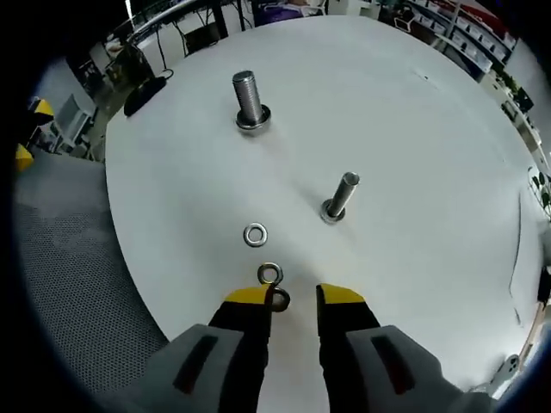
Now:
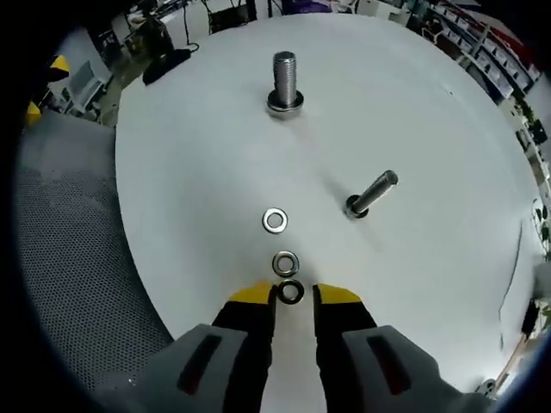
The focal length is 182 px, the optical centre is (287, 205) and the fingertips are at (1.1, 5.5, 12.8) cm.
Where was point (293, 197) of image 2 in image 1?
[271, 209]
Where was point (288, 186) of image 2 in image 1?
[265, 200]
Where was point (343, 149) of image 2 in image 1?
[314, 155]
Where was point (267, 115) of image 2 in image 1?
[238, 134]
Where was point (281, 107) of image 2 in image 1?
[250, 124]
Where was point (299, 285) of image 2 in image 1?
[285, 292]
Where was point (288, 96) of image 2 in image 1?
[255, 113]
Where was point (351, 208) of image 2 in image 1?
[327, 213]
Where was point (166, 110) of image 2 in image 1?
[148, 140]
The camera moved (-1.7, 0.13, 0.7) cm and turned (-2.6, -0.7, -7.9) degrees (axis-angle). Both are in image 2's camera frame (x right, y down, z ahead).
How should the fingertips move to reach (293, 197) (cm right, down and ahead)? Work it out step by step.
Same point in image 1: (271, 209)
Lens distortion: small
With the camera's turn undone = (271, 209) rotated by (2.6, 0.7, 7.9) degrees = (273, 199)
Shift in x = 273 − 293 = -20 px
Pixels from centre = 273 − 287 = -14 px
Depth = (focal length × move right − pixels from centre × move ahead) ÷ shift = (182 × (-1.7) − (-14) × 0.7) ÷ (-20) = (-309.4 − (-9.8)) ÷ (-20) = -299.6 ÷ (-20) = 15.0 cm
Right of the camera = (x − centre x) × depth ÷ focal length = (293 − 287) × 15.0 ÷ 182 = 0.5 cm
Down from the camera = (y − centre y) × depth ÷ focal length = (197 − 205) × 15.0 ÷ 182 = -0.7 cm
Offset = (right, down, depth) − fingertips = (0.5, -0.7, 15.0) − (1.1, 5.5, 12.8) = (-0.6, -6.2, 2.2) cm
Between the fingers? no
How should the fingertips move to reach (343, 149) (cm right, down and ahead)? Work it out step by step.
Same point in image 1: (314, 155)
Lens distortion: too large to triangulate
Depth ≈ 15.5 cm
Right of the camera ≈ 5.1 cm
Down from the camera ≈ -5.2 cm
Offset = (right, down, depth) − fingertips = (5.1, -5.2, 15.5) − (1.1, 5.5, 12.8) = (4.0, -10.7, 2.7) cm
Between the fingers? no
